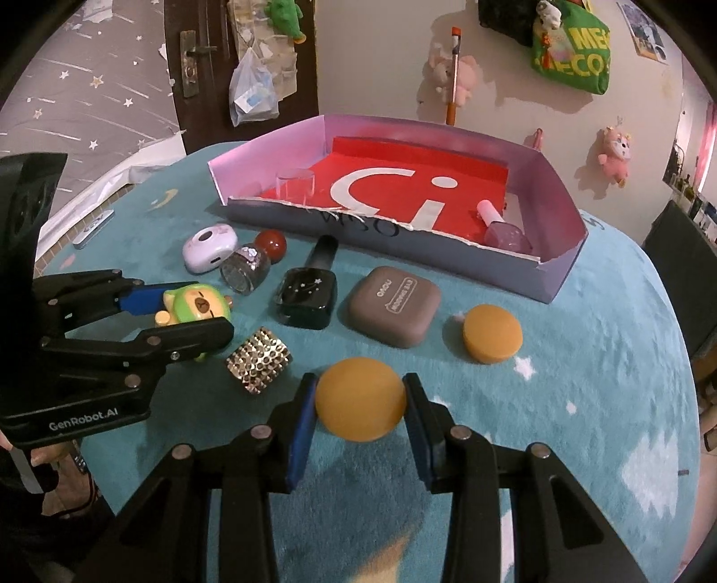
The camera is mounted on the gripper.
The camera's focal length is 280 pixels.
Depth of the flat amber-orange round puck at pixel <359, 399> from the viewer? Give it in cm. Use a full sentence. The range from the camera to the flat amber-orange round puck at pixel <359, 399> is 10.1 cm.
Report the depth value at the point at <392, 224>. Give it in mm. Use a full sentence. Relative to the camera, the point at <392, 224> sits at a depth of 167 mm.
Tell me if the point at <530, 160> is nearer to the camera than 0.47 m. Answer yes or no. yes
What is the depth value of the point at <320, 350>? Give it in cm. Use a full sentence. The range from the camera to the point at <320, 350> is 15.1 cm.
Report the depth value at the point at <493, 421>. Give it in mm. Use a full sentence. In camera coordinates, the point at <493, 421> has a depth of 119 mm.
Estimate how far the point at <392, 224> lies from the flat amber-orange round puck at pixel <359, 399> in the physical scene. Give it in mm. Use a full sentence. The vector from the flat amber-orange round puck at pixel <359, 399> to the point at <392, 224> has a length of 112 mm.
